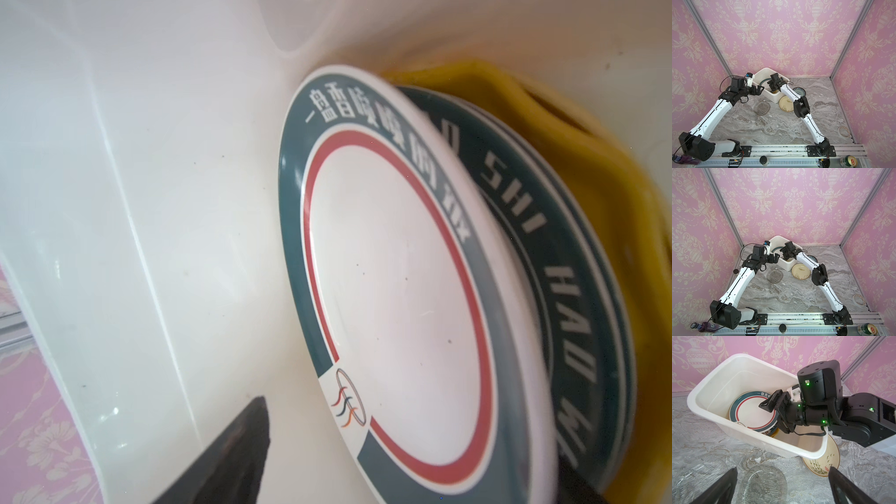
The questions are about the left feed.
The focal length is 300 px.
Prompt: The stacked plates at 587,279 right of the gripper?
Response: yes

